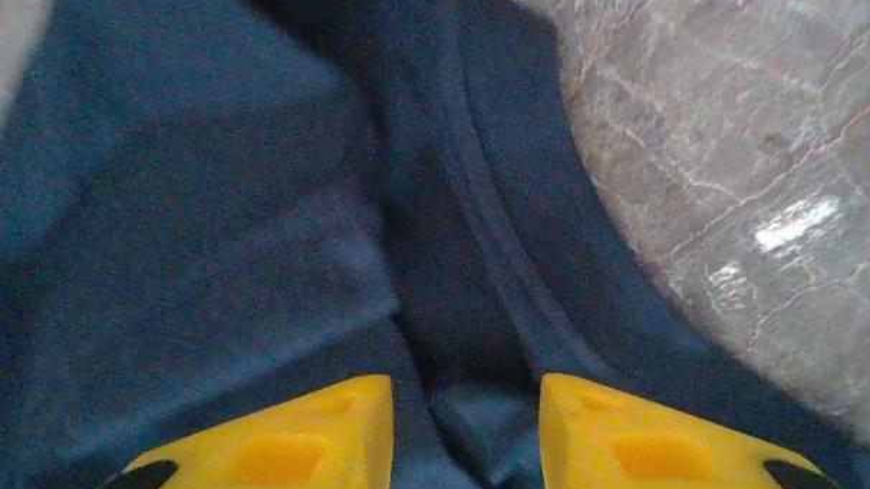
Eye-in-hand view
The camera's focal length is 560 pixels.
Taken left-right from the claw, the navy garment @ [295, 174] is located 1.9 inches to the left.
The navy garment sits 6.1 inches from the camera.
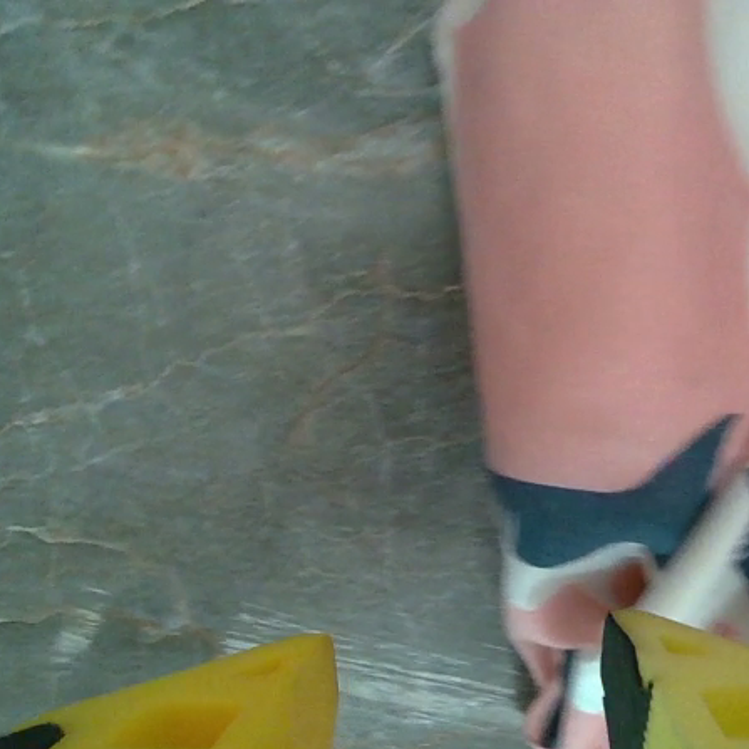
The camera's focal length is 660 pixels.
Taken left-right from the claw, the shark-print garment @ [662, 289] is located 1.3 inches to the right.
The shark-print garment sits 4.4 inches from the camera.
